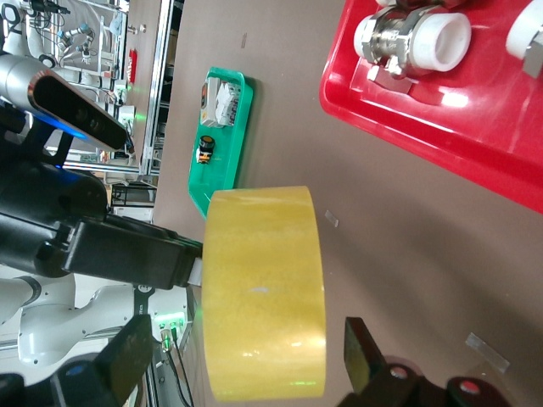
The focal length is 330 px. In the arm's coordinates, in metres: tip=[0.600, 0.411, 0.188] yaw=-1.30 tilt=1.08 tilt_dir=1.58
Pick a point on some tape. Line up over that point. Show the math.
Tape: pixel (262, 287)
Where the gripper would land: (470, 291)
Offset right in the picture ≈ 0.017 m, after correcting for the viewing angle (in raw pixels, the point is left of the landing spot)
Offset up in the picture ≈ 0.020 m
Picture right, in the arm's axes = (cos(yaw), sin(yaw)) = (cos(-1.30), sin(-1.30)) = (0.267, -0.964)
Picture up, in the arm's axes = (-sin(yaw), cos(yaw)) = (0.964, 0.267)
Move = offset right · picture right + offset up · picture up = 0.017 · (0.267, -0.964) + 0.020 · (0.964, 0.267) = (0.024, -0.011) m
Goal = tip + move = (0.600, 0.411) + (0.024, -0.011) = (0.624, 0.400) m
Length of the move = √(0.024² + (-0.011)²) = 0.026 m
Lined up already (within 0.02 m)? 0.026 ≥ 0.02, so no
